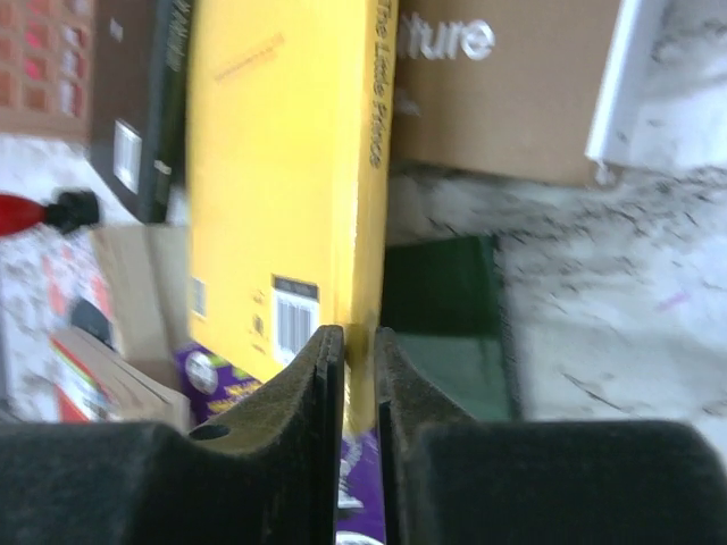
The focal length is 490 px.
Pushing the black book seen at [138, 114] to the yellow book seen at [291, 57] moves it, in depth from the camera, closer
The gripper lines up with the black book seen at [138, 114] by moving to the left.
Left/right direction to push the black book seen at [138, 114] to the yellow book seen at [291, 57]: right.
